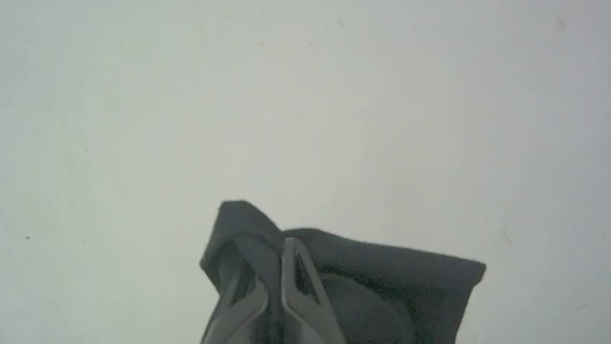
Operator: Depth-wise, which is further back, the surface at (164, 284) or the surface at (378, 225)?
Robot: the surface at (164, 284)
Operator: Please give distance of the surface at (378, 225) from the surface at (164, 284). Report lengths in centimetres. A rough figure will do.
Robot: 32 cm
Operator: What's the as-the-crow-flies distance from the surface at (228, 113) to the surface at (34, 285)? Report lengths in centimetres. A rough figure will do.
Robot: 47 cm
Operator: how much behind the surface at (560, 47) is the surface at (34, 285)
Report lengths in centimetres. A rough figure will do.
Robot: 23 cm
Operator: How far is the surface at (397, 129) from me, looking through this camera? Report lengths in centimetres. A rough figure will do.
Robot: 38 cm
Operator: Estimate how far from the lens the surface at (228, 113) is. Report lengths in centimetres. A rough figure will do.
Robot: 40 cm
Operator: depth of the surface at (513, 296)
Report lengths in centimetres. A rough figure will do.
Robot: 43 cm
